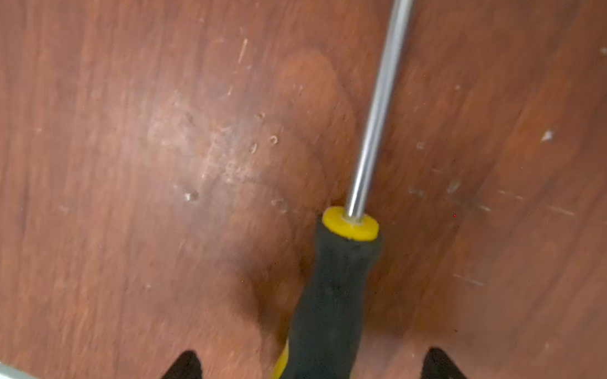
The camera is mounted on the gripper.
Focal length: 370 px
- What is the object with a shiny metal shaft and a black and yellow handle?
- It looks like a screwdriver.
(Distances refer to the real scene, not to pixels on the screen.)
- Length of the straight line joining the point at (x=130, y=320) and the point at (x=251, y=133)?
- They're about 2.8 inches apart.
- Could you tell me how far apart the point at (x=560, y=145) and the worktop at (x=31, y=64) really are?
- 5.5 inches or so.
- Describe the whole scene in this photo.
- A screwdriver with a black and yellow handle lies on a reddish-brown wood-grain surface, its metal shaft running out of the top of the picture. The surface is marked with scratches and small pale specks. Two dark gripper tips show at the bottom edge, and a bit of something pale is in the bottom left corner.
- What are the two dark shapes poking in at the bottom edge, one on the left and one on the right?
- The gripper's fingertips
